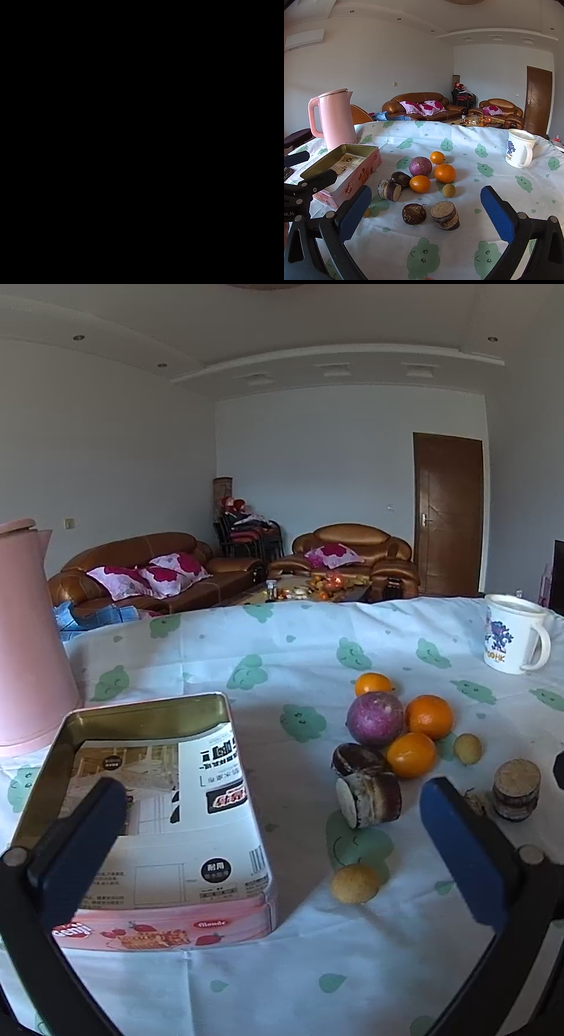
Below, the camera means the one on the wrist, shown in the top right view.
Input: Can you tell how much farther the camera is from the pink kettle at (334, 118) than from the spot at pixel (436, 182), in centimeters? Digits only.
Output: 10.8
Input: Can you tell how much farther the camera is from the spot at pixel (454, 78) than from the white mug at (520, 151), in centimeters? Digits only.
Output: 408.9
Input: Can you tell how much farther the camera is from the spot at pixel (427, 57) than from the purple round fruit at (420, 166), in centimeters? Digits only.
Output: 305.2
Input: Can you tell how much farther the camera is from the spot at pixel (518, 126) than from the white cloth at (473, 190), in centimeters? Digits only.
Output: 229.6
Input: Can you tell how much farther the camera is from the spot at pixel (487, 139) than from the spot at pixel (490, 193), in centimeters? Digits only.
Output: 34.4
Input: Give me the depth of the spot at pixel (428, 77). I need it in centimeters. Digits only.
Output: 354.3
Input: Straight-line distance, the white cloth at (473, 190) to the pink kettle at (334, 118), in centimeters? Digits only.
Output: 48.2
